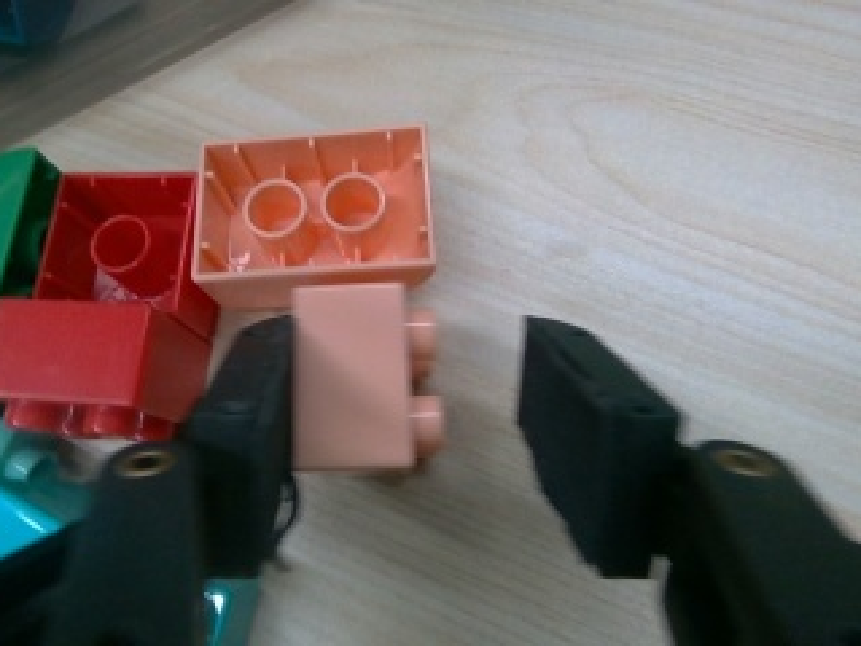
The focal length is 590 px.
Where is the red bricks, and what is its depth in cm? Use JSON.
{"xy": [106, 316], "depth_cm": 10.4}
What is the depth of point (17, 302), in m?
0.107
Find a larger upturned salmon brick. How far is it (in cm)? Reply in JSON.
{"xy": [316, 213], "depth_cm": 12.6}
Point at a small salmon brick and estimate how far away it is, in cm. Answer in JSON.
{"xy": [361, 375], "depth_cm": 8.8}
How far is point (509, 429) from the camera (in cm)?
12.2
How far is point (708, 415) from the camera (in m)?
0.119
